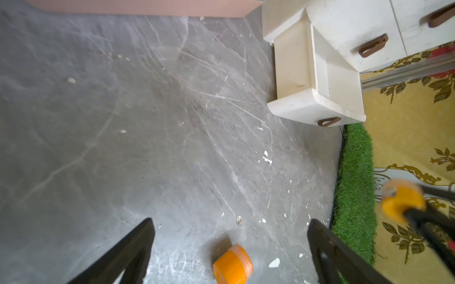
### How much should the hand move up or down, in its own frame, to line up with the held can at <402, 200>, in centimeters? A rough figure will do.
down 5

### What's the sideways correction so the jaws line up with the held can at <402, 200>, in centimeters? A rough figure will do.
right 20

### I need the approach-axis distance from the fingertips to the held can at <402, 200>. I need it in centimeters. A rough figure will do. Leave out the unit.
7

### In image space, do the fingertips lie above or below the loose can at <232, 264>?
above

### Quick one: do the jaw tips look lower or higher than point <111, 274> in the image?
higher

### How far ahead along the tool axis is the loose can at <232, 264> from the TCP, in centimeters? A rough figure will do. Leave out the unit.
3

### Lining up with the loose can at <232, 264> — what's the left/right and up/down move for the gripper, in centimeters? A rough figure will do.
right 0, then down 10

